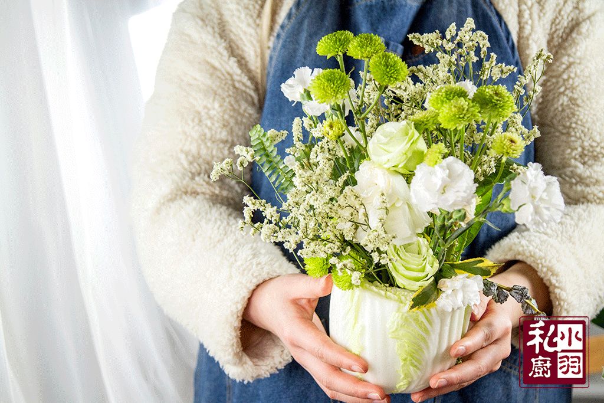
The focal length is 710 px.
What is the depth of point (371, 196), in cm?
65.7
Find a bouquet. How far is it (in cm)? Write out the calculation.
Position in the image: (401, 191)
Edge pixels: (380, 384), (417, 33)
Span in pixels = √((417 - 380)² + (384 - 33)²) = 353 px
Physical span ≈ 34.0 cm
Depth = focal length · physical span / span in pixels = 710 · 34.0 / 353 = 68.4 cm
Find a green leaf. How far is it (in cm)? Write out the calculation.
Position in the image: (271, 160)
Edge pixels: (252, 127), (287, 190)
Span in pixels = √((287 - 252)² + (190 - 127)²) = 72 px
Physical span ≈ 7.4 cm
Depth = focal length · physical span / span in pixels = 710 · 7.4 / 72 = 73.0 cm
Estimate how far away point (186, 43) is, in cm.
101.0
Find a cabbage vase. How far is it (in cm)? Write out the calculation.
Position in the image: (394, 335)
Edge pixels: (329, 308), (455, 358)
Span in pixels = √((455 - 329)² + (358 - 308)²) = 136 px
Physical span ≈ 14.2 cm
Depth = focal length · physical span / span in pixels = 710 · 14.2 / 136 = 74.1 cm
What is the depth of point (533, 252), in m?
0.946
